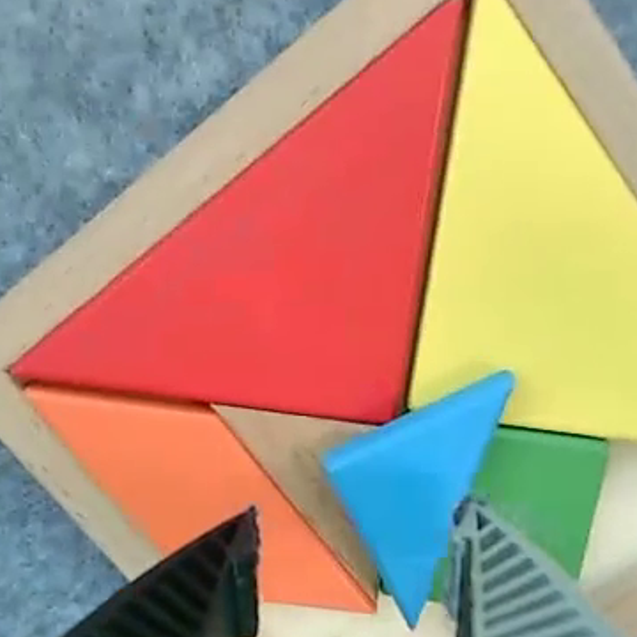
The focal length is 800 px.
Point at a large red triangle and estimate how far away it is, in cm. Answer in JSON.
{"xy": [276, 301], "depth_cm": 13.5}
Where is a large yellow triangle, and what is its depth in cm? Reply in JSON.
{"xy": [556, 283], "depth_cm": 13.3}
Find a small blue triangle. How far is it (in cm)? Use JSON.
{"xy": [402, 476], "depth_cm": 13.2}
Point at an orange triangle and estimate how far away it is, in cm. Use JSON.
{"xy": [170, 464], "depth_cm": 14.4}
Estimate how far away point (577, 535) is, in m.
0.144
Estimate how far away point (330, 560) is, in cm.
14.7
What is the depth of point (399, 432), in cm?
13.1
